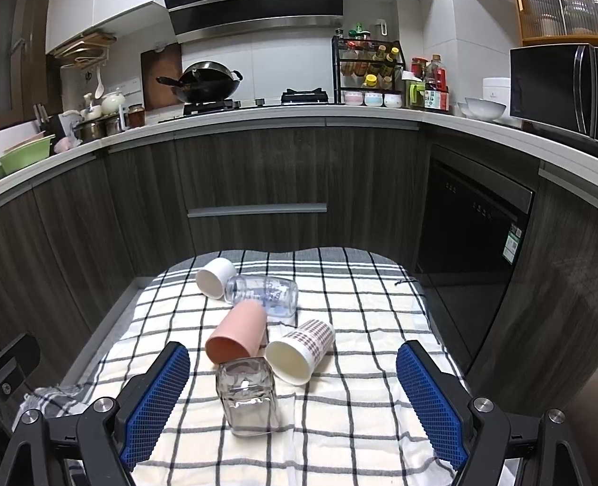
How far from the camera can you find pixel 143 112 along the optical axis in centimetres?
141.3

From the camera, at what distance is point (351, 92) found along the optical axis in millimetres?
1230

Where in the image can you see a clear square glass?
(246, 397)

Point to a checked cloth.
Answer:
[336, 437]

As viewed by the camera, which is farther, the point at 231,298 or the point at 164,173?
the point at 164,173

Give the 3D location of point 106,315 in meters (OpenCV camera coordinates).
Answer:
(-0.896, 0.320, 1.107)

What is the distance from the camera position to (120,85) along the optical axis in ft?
4.580

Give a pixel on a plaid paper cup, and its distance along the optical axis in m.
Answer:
(300, 350), 0.358 m

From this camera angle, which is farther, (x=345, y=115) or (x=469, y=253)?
(x=345, y=115)

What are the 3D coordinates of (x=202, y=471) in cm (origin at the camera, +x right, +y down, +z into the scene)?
(-11.4, 26.8, 25.2)

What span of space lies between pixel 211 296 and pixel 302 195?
693 mm

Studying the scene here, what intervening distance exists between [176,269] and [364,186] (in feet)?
2.585

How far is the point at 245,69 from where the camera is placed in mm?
1420

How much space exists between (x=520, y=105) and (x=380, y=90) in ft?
2.416

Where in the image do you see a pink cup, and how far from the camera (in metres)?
(237, 334), 0.384 metres

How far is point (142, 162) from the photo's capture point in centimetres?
110.0

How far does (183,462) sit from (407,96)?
4.760 ft

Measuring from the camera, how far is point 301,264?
0.681 meters

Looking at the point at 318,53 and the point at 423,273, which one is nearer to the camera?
the point at 423,273

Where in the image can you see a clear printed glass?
[264,294]

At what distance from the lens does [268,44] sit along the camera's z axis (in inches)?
53.16

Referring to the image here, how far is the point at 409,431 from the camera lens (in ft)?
0.967

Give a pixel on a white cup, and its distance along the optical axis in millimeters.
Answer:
[215,277], 543 millimeters
